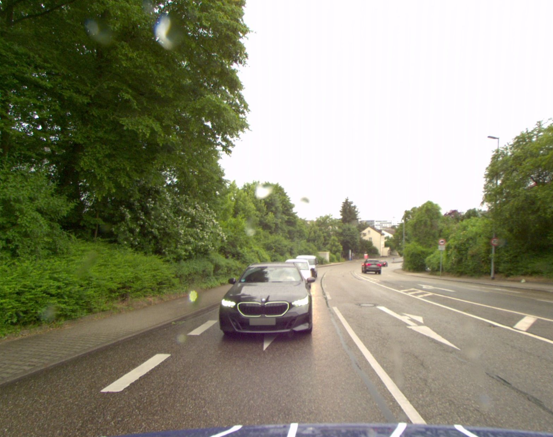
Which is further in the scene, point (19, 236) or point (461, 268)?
point (461, 268)

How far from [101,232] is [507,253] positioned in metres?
24.6

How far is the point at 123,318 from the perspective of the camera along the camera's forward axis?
8563 millimetres

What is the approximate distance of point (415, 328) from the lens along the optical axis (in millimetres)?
7266

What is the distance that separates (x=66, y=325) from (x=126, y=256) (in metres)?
3.40

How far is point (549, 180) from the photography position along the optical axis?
17.5m

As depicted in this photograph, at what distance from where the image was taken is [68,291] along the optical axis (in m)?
7.17

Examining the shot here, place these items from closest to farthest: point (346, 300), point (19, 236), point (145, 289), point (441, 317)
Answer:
point (19, 236), point (441, 317), point (145, 289), point (346, 300)

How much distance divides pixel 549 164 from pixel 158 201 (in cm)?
1998

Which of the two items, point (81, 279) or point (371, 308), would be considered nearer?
point (81, 279)

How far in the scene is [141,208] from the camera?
509 inches

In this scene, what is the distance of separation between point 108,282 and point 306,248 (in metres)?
50.5

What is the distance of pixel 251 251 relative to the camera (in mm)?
26294

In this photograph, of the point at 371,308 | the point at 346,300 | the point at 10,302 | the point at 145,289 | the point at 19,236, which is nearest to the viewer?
the point at 10,302

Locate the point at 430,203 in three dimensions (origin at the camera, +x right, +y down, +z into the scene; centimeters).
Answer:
(2310, -211, 4735)

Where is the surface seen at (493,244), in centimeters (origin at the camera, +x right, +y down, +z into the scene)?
(1565, 191, 2209)

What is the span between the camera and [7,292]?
234 inches

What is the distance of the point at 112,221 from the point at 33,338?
9.31 metres

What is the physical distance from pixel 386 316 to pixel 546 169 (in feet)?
51.1

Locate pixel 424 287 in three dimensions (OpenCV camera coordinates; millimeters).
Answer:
(8647, 4028, 17795)

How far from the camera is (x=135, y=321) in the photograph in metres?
8.22

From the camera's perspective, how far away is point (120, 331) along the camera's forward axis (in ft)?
23.6

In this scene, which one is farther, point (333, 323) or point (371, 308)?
point (371, 308)
